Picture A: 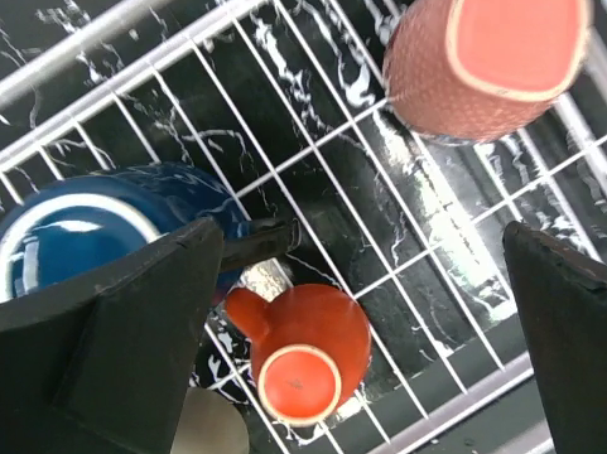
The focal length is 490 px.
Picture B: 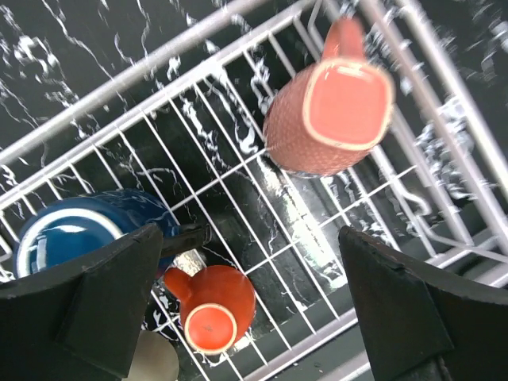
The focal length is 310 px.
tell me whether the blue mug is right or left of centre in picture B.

left

